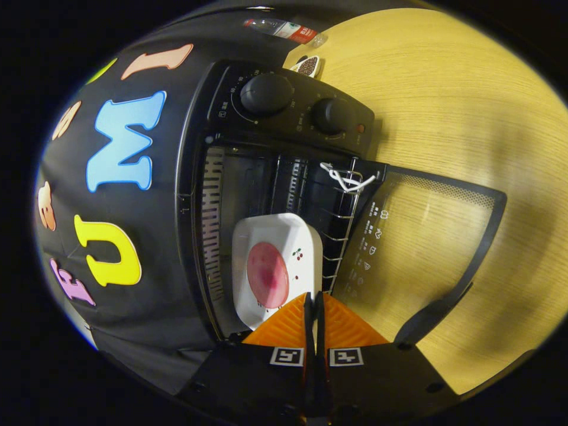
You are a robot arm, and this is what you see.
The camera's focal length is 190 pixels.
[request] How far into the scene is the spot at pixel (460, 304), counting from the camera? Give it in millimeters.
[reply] Roughly 94 millimetres
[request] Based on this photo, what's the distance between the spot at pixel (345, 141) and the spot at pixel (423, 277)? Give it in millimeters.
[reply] Roughly 155 millimetres
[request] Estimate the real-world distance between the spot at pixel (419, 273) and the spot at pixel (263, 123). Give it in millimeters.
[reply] Roughly 188 millimetres
